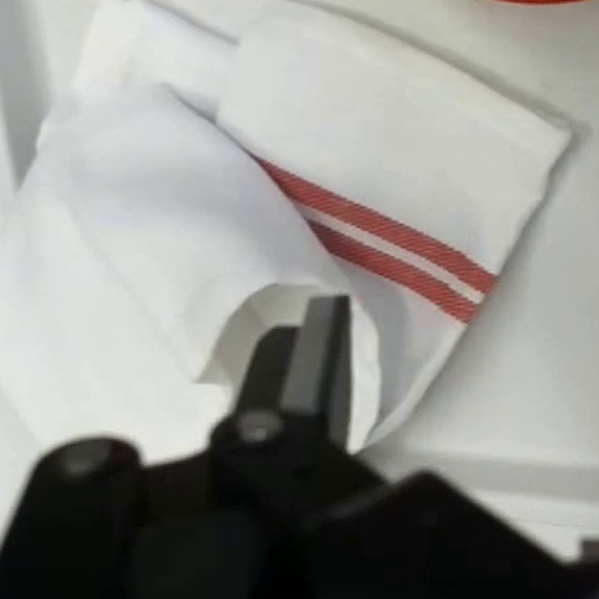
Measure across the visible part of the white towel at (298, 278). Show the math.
Real size ~ 20.5 cm
Edge pixels: (36, 156), (451, 349)
Size in pixels = sqrt((451 - 36)**2 + (349 - 156)**2) = 458 px
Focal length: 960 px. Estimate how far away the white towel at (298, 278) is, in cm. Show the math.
Distance = focal length * real size / size in pixels = 960 * 20.5 / 458 = 43.0 cm
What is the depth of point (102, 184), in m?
0.409
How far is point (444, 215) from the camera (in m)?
0.407
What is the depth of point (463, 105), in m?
0.392
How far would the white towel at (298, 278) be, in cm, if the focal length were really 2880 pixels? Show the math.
Distance = focal length * real size / size in pixels = 2880 * 20.5 / 458 = 128.9 cm
